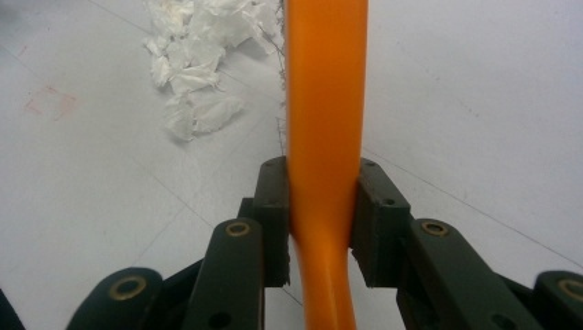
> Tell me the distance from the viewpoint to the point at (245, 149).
about 19.4 cm
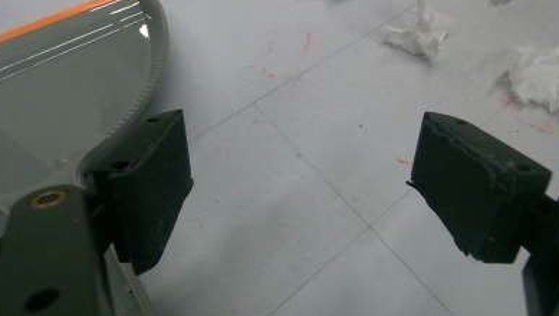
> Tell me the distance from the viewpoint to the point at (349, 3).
about 22.2 cm
